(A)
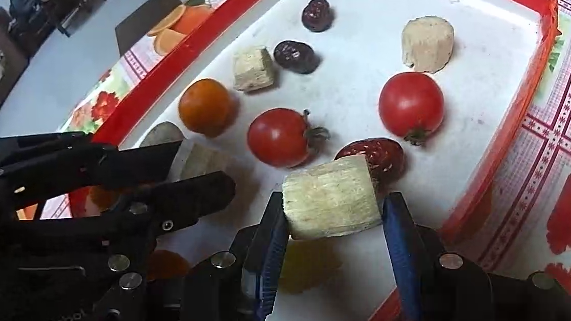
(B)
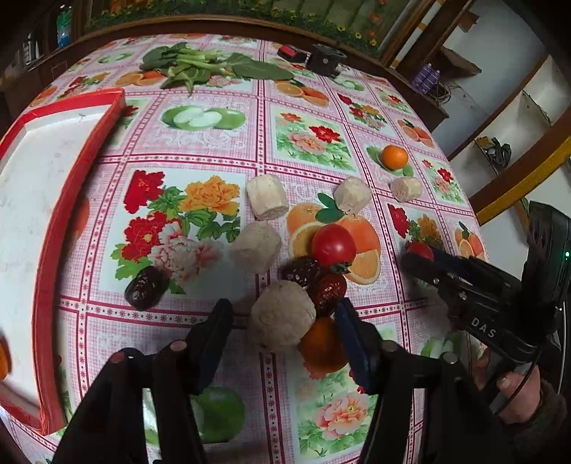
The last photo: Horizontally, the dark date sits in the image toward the left.
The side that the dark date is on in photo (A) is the right.
